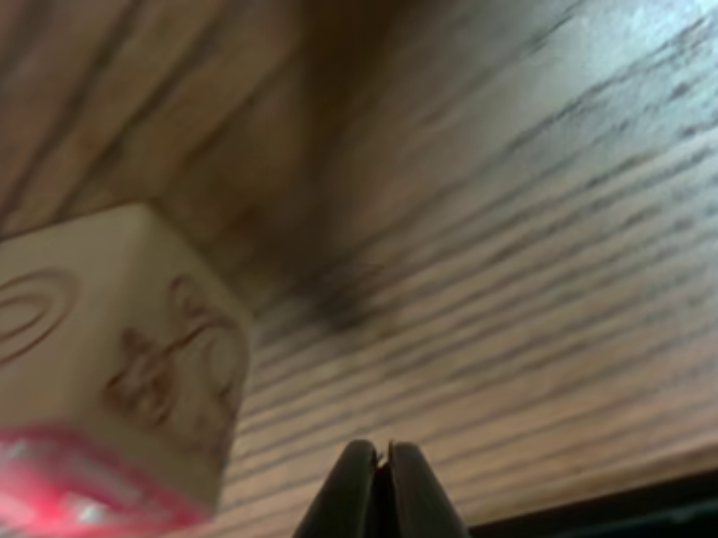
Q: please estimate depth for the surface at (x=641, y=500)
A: 0.138 m
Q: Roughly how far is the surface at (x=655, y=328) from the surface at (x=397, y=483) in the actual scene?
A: 0.046 m
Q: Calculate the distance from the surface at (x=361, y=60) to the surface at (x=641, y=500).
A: 0.115 m
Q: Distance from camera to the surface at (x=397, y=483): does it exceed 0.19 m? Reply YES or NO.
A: NO
